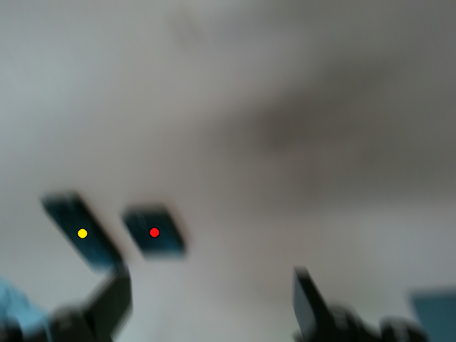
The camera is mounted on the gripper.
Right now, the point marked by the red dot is 23.8 cm from the gripper tips.
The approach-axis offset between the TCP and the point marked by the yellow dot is 26.0 cm.
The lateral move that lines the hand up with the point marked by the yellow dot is 22.1 cm left.
